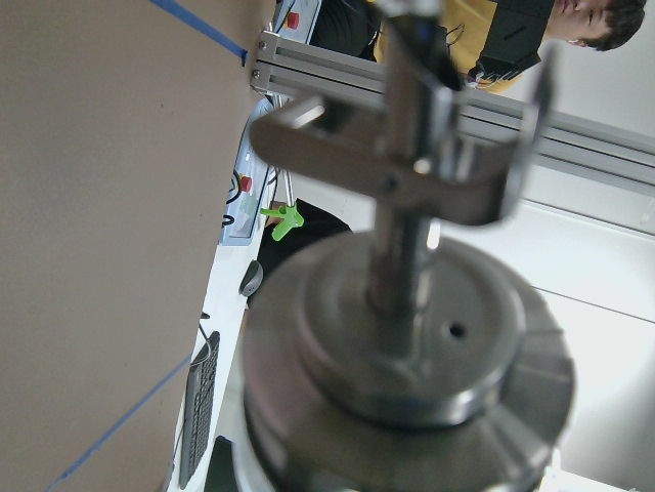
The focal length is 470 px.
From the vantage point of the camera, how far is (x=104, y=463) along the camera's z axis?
1.593 feet

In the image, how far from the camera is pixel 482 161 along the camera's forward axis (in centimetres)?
10.9

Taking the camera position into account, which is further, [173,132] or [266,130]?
[173,132]

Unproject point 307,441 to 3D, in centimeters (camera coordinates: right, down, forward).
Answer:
(-0.5, 4.9, 11.7)

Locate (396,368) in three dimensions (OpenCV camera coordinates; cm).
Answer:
(1.7, 3.2, 12.1)

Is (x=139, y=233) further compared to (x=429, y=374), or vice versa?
(x=139, y=233)

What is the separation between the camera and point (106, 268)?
1.242 feet

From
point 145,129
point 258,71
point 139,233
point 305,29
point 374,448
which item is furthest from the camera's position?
point 305,29

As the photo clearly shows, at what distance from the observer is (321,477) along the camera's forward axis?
0.371 ft

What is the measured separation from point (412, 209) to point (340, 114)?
4.9cm

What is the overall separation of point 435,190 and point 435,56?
0.029m

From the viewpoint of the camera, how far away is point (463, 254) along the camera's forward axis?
5.90 inches

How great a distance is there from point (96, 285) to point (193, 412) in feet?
2.725

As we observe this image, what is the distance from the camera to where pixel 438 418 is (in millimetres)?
115

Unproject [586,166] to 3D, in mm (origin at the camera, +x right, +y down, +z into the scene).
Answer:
(289, -87, 529)

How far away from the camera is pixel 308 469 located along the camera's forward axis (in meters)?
0.115

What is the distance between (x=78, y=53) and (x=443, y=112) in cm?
25.6

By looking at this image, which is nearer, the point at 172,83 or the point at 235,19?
the point at 172,83

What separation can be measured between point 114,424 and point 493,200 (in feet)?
1.613

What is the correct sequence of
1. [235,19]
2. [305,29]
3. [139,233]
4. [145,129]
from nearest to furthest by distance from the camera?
[145,129], [139,233], [235,19], [305,29]

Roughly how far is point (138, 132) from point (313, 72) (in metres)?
0.250

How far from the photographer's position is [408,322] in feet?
0.433

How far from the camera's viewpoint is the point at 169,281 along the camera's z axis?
0.513 metres
